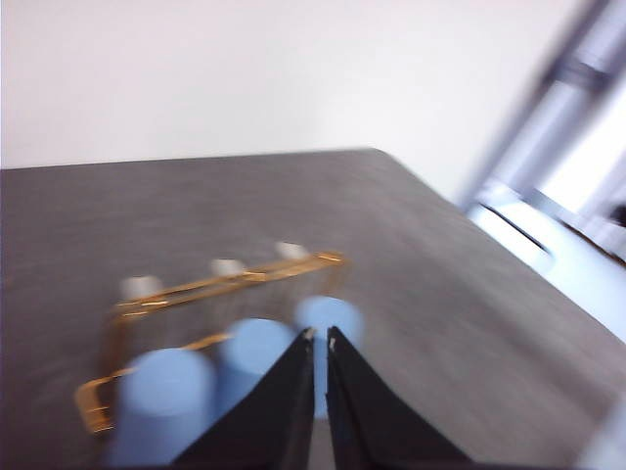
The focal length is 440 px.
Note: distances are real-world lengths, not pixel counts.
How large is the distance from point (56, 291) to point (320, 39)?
0.645 m

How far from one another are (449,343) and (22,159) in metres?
0.705

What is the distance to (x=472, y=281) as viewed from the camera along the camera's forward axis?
85.3 cm

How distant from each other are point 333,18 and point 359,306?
1.808 feet

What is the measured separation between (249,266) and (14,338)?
1.007 ft

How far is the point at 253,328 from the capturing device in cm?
39.3

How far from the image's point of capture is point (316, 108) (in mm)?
1004

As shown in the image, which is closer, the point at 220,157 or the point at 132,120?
the point at 132,120

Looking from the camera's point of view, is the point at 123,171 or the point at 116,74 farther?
the point at 123,171

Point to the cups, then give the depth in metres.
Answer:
[256, 352], 0.374 metres

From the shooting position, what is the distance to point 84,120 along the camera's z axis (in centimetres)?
68.9

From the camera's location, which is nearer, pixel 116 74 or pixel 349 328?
pixel 349 328

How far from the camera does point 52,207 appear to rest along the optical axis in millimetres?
640

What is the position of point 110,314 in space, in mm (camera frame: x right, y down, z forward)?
(-251, 94, 532)

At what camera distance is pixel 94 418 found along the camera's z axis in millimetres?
433

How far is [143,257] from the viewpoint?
2.049 feet

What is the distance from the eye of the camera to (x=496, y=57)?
134.8 centimetres

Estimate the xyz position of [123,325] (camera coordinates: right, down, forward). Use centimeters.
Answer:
(-14.8, 6.8, 33.6)
